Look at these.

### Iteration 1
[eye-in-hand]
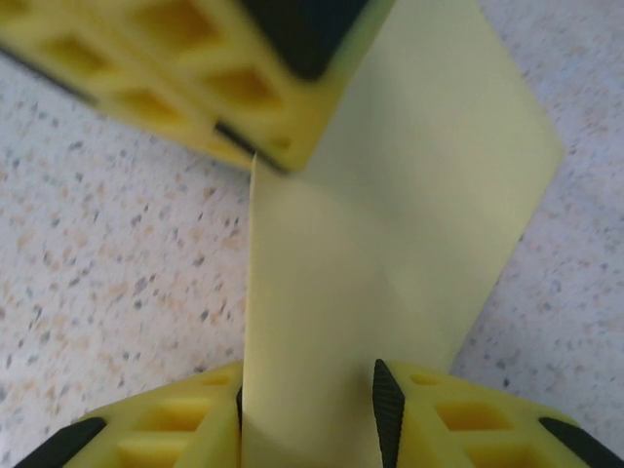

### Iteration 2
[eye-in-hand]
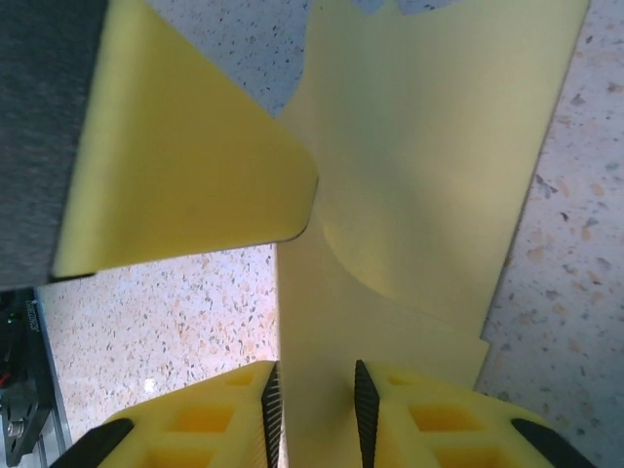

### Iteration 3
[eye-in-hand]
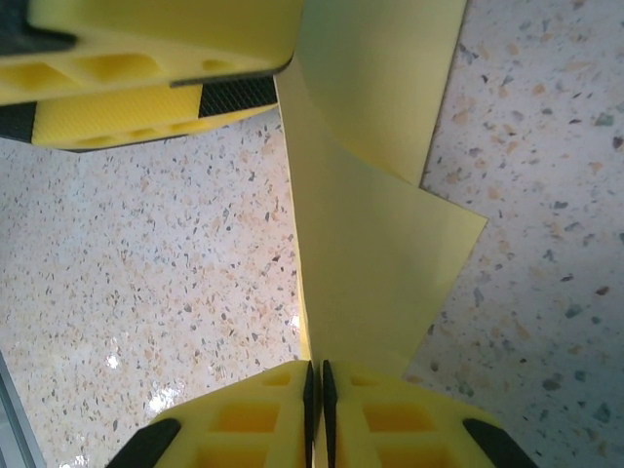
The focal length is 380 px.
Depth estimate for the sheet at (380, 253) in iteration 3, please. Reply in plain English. The sheet at (380, 253) in iteration 3 has a depth from the camera of 4.0 inches.
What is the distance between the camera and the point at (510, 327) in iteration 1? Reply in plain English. The z-distance from the camera to the point at (510, 327) in iteration 1 is 5.2 inches.
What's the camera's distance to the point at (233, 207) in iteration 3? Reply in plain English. Measured from the camera, the point at (233, 207) in iteration 3 is 5.7 inches away.
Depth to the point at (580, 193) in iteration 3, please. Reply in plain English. The range from the camera to the point at (580, 193) in iteration 3 is 3.3 inches.
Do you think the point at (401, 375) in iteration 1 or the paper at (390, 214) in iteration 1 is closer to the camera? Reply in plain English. Of the point at (401, 375) in iteration 1 and the paper at (390, 214) in iteration 1, the lower depth value goes to the point at (401, 375) in iteration 1.
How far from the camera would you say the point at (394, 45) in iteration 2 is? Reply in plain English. Along the camera's viewing axis, the point at (394, 45) in iteration 2 is 5.3 inches out.
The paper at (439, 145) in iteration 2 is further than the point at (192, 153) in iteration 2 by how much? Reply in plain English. Along the optical axis, the paper at (439, 145) in iteration 2 is offset behind the point at (192, 153) in iteration 2 by 2.6 inches.
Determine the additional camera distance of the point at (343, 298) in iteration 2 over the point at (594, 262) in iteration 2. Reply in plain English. From the viewpoint, the point at (343, 298) in iteration 2 is farther than the point at (594, 262) in iteration 2 by approximately 1.2 inches.
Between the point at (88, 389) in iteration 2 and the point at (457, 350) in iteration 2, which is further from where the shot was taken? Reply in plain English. As for the point at (457, 350) in iteration 2 and the point at (88, 389) in iteration 2, the farther away is the point at (88, 389) in iteration 2.
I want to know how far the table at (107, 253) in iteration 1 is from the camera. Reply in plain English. In camera coordinates, the table at (107, 253) in iteration 1 has a depth of 4.5 inches.
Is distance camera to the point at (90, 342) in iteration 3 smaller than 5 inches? no
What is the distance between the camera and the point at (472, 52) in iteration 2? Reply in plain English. The estimated depth of the point at (472, 52) in iteration 2 from the camera is 4.5 inches.
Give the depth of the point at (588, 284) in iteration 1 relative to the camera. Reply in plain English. The estimated depth of the point at (588, 284) in iteration 1 from the camera is 5.7 inches.
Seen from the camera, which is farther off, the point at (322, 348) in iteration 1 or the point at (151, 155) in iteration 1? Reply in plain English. Given the point at (322, 348) in iteration 1 and the point at (151, 155) in iteration 1, the farther one from the lens is the point at (151, 155) in iteration 1.
